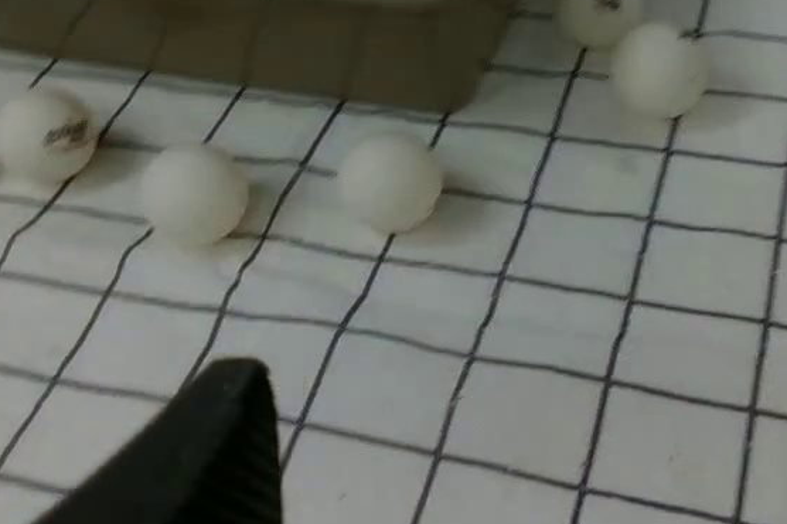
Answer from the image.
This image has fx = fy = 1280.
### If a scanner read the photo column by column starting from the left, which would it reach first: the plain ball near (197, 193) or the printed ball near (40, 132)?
the printed ball

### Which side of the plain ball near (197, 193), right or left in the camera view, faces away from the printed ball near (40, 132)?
right

